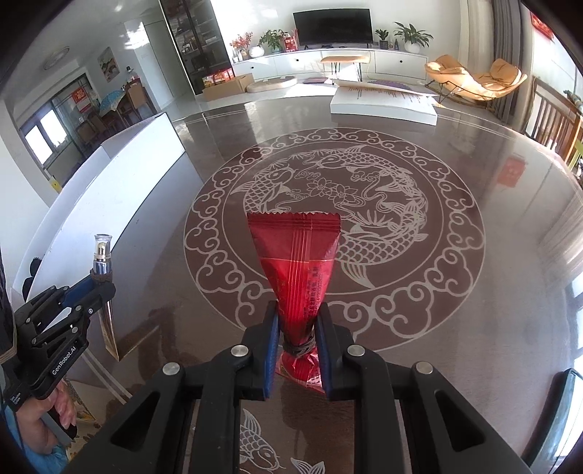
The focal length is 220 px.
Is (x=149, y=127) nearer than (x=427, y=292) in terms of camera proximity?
No

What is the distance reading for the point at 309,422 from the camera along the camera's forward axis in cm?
12.9

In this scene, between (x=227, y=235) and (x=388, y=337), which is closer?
(x=388, y=337)

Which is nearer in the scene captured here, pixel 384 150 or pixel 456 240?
pixel 456 240

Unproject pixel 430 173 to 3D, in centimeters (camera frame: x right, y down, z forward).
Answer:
(17.7, -10.1, 24.5)

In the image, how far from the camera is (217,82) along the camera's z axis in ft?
7.345

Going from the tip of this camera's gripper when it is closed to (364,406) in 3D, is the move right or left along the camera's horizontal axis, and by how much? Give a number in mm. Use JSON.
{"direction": "right", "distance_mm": 19}

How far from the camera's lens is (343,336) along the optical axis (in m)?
0.087

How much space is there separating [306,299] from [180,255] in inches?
7.69

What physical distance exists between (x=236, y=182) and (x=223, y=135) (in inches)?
7.31

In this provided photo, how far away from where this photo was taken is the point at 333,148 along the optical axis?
30.0 cm

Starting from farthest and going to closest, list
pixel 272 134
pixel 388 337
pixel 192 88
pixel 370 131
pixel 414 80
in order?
pixel 192 88
pixel 414 80
pixel 272 134
pixel 370 131
pixel 388 337

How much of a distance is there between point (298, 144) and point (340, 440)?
0.363 meters

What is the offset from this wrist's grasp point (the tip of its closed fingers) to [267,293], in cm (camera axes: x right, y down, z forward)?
(-2.5, 0.2, 6.5)

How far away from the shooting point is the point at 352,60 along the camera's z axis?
1.658 metres

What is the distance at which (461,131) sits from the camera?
0.982 feet

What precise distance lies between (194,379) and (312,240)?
0.238 ft

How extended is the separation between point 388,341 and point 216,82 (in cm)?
330.6

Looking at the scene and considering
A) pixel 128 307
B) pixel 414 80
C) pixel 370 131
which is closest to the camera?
pixel 128 307

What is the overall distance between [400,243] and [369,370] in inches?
6.31

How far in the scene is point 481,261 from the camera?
168mm

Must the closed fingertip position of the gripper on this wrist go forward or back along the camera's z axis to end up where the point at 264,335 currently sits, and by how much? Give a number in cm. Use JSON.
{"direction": "back", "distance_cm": 4.2}

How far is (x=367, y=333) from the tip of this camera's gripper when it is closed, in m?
0.069

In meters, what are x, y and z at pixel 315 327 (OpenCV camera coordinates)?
(0.010, 0.037, 0.103)

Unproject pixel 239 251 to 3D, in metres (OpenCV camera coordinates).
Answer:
(-0.057, 0.001, 0.225)

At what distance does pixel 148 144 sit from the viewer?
30.3cm

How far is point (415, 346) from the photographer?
14.6 cm
